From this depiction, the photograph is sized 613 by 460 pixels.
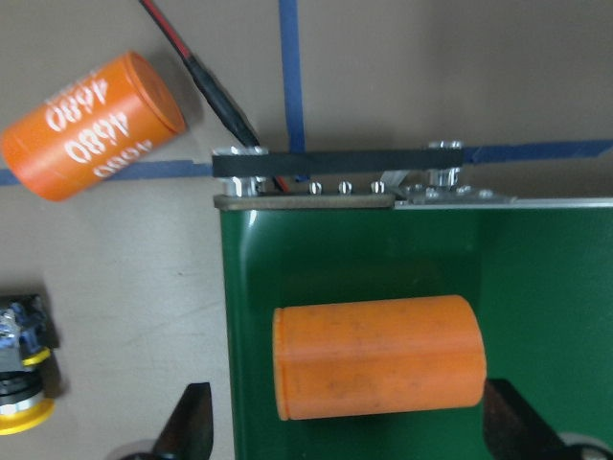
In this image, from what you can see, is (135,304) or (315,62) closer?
(315,62)

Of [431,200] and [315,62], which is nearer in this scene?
[431,200]

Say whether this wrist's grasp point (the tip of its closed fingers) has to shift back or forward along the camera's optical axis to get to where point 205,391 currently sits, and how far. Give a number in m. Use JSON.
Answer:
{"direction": "back", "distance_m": 0.020}

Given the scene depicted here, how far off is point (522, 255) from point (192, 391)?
15.4cm

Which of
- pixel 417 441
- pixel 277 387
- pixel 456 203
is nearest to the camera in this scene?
pixel 277 387

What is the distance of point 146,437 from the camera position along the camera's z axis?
0.302m

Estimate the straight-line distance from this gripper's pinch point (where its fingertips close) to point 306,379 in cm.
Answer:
1.8

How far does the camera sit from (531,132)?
26.1cm

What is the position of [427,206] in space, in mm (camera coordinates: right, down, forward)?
(53, -11, 197)

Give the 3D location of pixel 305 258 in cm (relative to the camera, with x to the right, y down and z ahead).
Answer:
(-0.2, 1.2, 20.2)

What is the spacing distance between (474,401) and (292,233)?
103mm

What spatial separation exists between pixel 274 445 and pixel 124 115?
0.583 ft

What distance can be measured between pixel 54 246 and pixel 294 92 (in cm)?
17.6

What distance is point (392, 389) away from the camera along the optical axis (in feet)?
0.571

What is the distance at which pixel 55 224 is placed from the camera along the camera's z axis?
0.893ft

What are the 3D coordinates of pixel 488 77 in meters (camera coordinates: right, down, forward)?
(0.103, -0.089, 0.254)

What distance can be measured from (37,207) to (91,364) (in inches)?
4.21

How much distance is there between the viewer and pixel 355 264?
0.203 metres

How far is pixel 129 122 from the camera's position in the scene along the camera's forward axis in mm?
218

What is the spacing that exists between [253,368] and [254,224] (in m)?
0.070

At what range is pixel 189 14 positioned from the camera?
0.247 m

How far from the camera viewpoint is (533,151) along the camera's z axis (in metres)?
0.263

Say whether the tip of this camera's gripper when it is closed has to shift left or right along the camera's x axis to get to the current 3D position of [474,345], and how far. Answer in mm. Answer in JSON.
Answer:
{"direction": "right", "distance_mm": 53}

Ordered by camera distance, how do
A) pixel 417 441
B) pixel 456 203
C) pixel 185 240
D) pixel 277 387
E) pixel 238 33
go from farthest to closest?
pixel 185 240, pixel 238 33, pixel 417 441, pixel 456 203, pixel 277 387

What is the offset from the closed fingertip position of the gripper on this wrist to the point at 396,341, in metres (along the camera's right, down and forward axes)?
(0.022, -0.014, 0.016)

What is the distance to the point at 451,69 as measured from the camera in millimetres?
254
